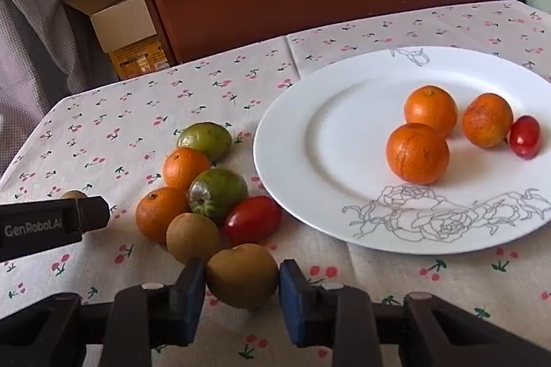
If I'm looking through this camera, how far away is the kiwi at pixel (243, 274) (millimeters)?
134
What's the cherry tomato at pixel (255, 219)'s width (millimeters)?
29
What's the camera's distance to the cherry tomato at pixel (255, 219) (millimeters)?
197
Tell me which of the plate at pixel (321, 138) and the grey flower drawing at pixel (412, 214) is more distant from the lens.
plate
